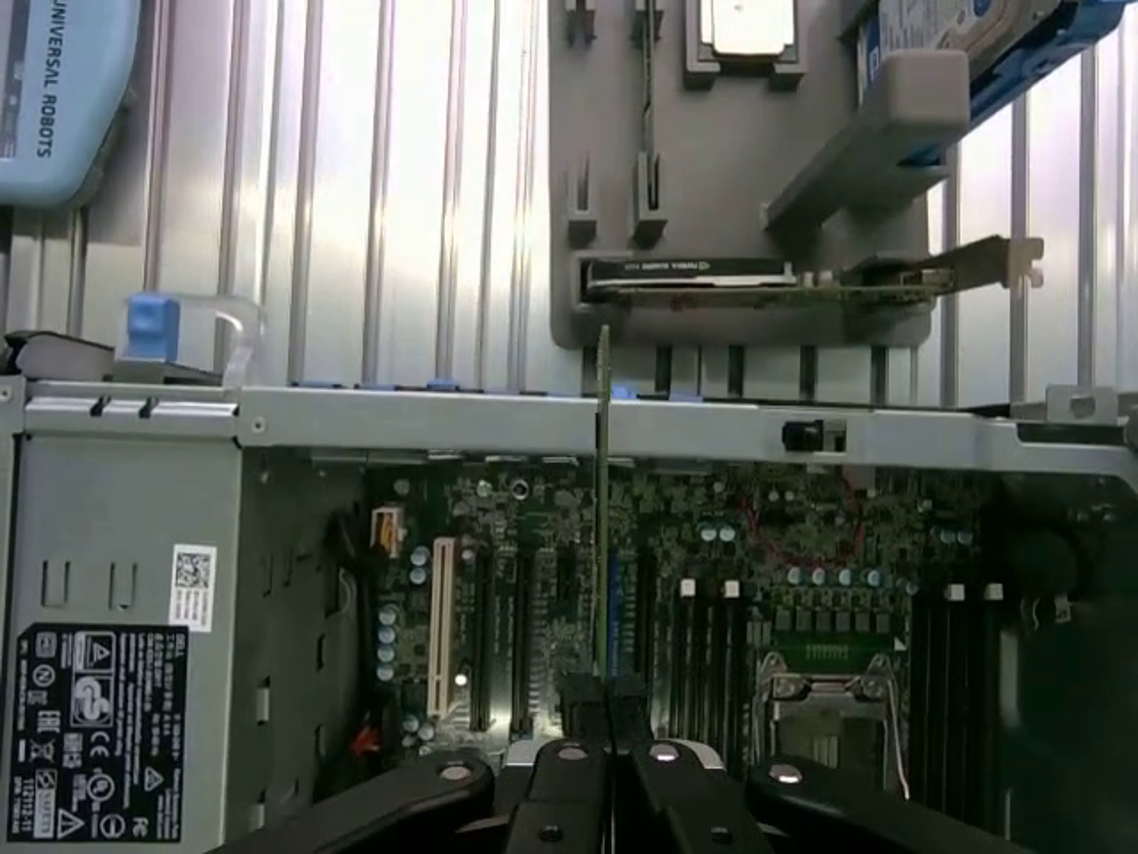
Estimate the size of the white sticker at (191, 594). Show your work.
Real size ≈ 2.5 cm
Edges: (189, 628), (195, 545)
Size in the image = sqrt((195 - 189)^2 + (628 - 545)^2) = 83 px
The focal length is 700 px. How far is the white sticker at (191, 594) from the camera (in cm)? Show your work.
Depth = focal length * real size / size in the image = 700 * 2.5 / 83 = 21.1 cm
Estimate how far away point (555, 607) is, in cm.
35.5
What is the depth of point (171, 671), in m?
0.207
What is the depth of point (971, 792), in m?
0.356
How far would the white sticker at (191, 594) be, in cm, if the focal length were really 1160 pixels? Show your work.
Depth = focal length * real size / size in the image = 1160 * 2.5 / 83 = 34.9 cm
